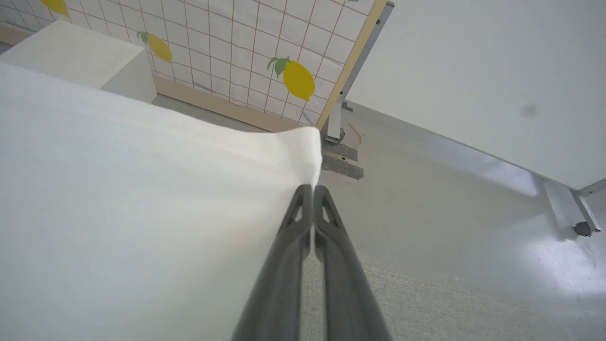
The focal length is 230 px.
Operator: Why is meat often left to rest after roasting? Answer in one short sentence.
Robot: Resting helps the meat keep more of its juices when it is cut.
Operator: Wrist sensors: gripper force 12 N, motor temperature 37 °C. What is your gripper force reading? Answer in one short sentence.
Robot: The gripper force reads 12 N.
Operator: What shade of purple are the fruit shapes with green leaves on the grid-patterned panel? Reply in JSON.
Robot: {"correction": "The fruit shapes are not purple.", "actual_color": "yellow"}
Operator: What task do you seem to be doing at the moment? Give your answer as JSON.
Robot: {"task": "holding or lifting a piece of white fabric by its edge with the gripper"}
Operator: How far does the camera sit from the spot at (473, 71), in inches? Reply in plain English.
Robot: Roughly 24.5 inches from the viewpoint.
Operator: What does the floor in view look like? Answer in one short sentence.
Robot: It is a smooth, pale grey floor with a speckled area nearer to you.
